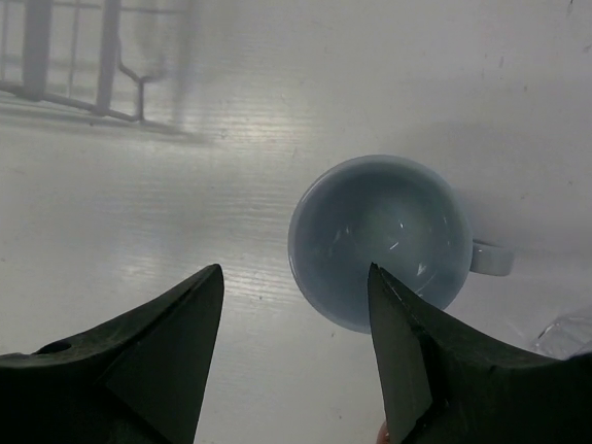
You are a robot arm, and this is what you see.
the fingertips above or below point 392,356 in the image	above
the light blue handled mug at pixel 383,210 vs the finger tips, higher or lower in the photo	higher
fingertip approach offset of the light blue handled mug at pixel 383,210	9.1 cm
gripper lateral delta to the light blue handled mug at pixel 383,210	5.3 cm right
